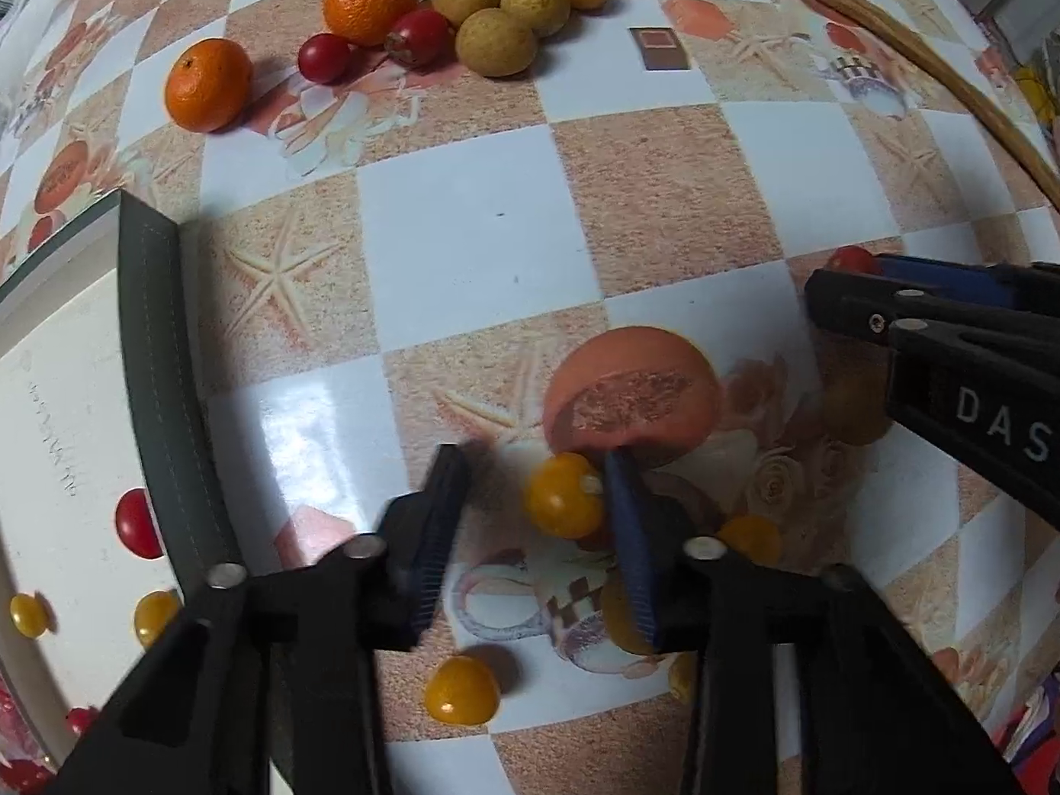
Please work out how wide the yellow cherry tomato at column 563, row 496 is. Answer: About 2.0 centimetres across.
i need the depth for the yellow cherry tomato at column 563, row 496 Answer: I'd estimate 11.0 centimetres.
